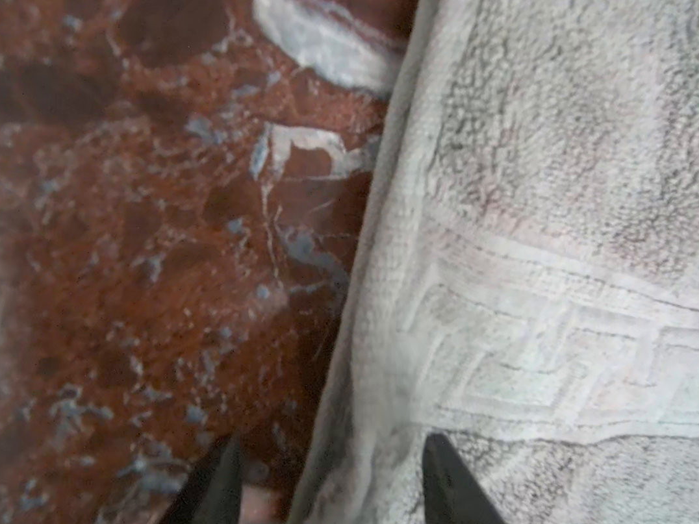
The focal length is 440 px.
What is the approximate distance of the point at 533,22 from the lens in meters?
0.084

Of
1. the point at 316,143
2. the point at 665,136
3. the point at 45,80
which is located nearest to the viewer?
the point at 45,80

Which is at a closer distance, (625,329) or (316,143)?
(316,143)

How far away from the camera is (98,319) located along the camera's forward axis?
0.079m

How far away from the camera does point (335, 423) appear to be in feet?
0.332

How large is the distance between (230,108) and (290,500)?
0.291 feet

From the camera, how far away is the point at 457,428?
114 millimetres

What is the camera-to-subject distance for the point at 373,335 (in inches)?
3.66

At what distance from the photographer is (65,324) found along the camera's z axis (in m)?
0.077

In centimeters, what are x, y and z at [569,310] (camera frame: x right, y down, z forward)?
(5.4, 1.1, 11.3)

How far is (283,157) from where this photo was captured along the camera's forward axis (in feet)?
0.270

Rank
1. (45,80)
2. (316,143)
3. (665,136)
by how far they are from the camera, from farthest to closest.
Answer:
(665,136), (316,143), (45,80)

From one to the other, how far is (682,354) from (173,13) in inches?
6.35

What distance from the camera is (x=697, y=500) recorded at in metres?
0.176

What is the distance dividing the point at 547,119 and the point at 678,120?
40 mm

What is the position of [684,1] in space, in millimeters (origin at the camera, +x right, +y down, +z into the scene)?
(74, -54, 95)

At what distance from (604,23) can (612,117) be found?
1.9 centimetres

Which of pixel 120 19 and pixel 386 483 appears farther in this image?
pixel 386 483

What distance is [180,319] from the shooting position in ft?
0.280

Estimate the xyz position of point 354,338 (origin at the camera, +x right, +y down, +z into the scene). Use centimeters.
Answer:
(0.1, 1.5, 9.4)

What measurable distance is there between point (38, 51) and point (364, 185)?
0.199 ft

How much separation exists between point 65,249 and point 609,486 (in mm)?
163

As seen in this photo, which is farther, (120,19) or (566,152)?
(566,152)
